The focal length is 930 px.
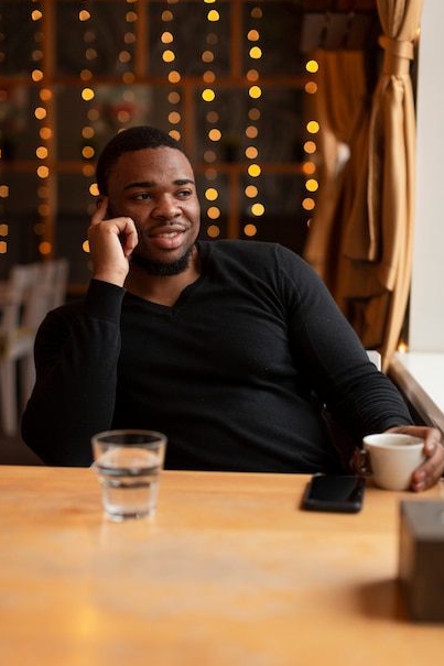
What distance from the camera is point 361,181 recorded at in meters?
2.80

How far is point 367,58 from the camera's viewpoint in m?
3.57

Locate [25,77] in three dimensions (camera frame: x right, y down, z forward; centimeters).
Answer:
(-147, -191, 695)

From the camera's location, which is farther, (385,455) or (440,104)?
(440,104)

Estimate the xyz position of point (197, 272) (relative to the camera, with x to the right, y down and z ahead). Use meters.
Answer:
(-0.05, -0.13, 2.06)

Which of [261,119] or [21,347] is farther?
[261,119]

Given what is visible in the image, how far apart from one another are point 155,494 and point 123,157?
1.04 meters

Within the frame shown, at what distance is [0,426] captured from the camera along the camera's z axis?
5348 millimetres

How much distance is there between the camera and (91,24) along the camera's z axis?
692 cm

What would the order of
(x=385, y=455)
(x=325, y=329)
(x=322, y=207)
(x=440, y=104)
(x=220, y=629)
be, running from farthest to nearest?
(x=322, y=207)
(x=440, y=104)
(x=325, y=329)
(x=385, y=455)
(x=220, y=629)

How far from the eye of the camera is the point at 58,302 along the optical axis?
6473 millimetres

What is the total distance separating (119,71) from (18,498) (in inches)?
239

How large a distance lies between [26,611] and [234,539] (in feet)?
0.95

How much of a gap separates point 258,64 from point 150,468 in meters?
6.03

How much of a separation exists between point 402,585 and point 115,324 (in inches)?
39.6

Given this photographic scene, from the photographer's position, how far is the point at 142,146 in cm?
204

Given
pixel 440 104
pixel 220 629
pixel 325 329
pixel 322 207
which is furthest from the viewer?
pixel 322 207

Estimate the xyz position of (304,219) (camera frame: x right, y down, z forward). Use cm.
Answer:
(61, -84, 686)

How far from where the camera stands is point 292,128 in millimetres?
6894

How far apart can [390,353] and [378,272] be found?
0.80 feet

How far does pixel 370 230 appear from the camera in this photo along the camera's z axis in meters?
2.74

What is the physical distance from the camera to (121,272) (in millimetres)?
1885
